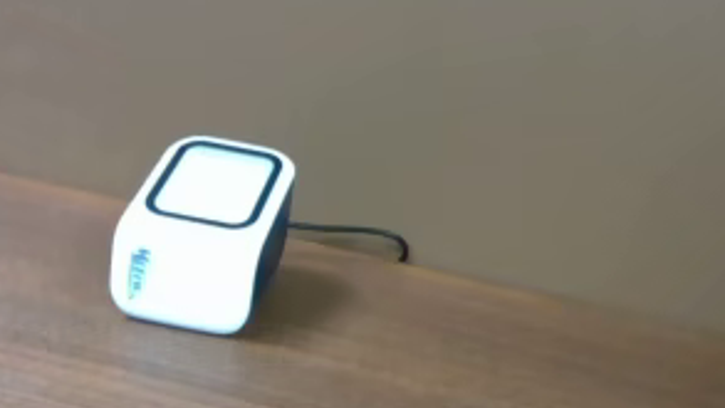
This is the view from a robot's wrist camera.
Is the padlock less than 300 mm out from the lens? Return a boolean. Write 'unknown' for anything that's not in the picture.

unknown

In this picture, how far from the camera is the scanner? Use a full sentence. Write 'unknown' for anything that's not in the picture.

From the viewpoint of this photo, the scanner is 493 mm away.

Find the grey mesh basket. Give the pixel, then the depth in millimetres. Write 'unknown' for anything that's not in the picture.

unknown

